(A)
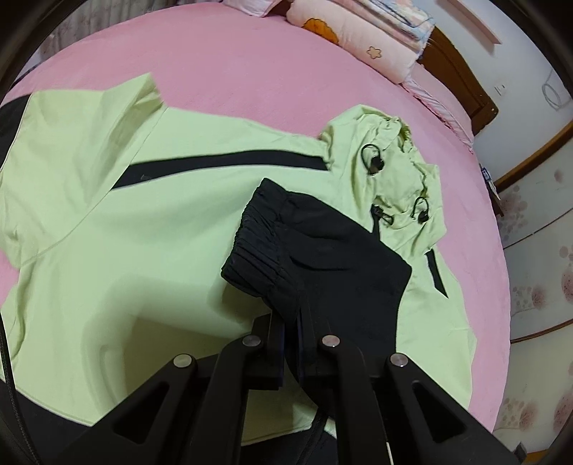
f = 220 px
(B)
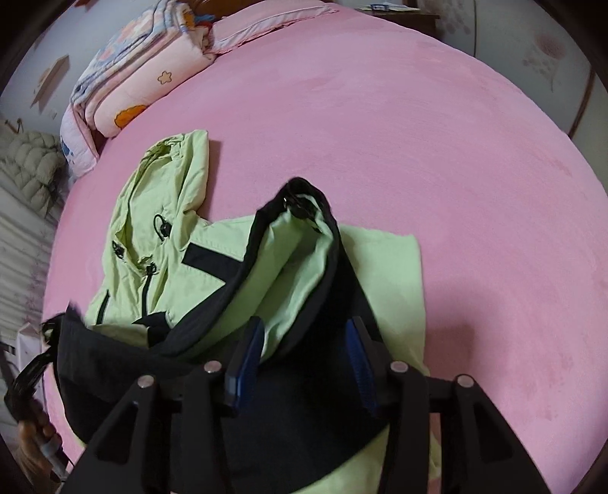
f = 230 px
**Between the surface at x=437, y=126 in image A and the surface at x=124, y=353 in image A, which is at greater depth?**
the surface at x=437, y=126 in image A

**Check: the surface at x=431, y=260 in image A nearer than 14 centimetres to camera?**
no

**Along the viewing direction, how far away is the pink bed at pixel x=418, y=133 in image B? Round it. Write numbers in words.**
twenty-three centimetres

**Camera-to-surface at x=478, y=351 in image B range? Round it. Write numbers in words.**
fourteen centimetres

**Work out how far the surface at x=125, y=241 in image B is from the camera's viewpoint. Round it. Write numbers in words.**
twenty-eight centimetres

